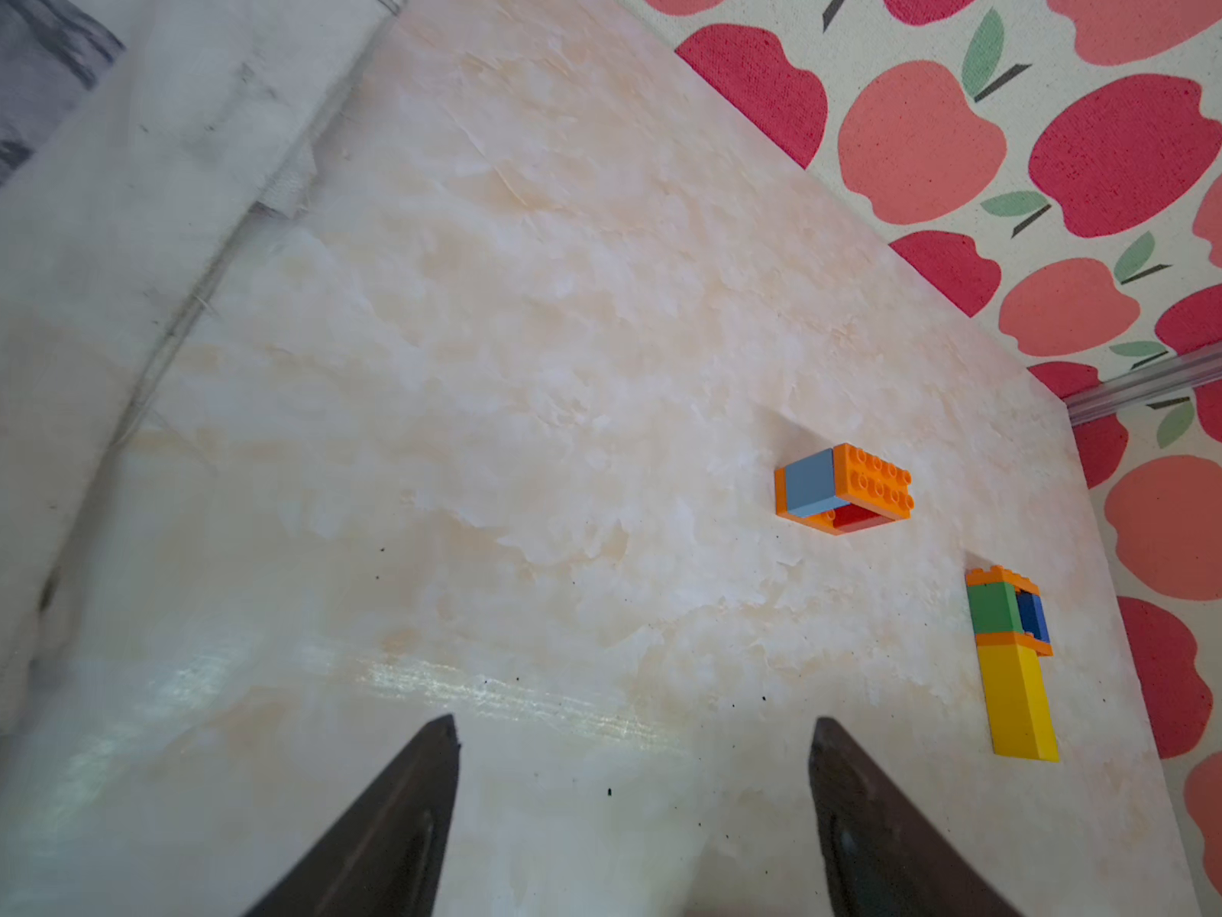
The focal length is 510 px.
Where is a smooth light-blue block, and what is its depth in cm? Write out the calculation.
Location: (809, 475)
Opposite edges: (803, 459), (818, 512)
Span in the image = √((818 - 803)² + (512 - 459)²) = 55 px
True span ≈ 3.5 cm
Depth = focal length · true span / span in the image = 510 · 3.5 / 55 = 32.5 cm
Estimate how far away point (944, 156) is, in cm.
53.3
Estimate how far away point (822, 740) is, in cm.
9.1
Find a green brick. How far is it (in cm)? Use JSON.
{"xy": [992, 600], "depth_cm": 44.3}
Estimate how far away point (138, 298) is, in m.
0.187
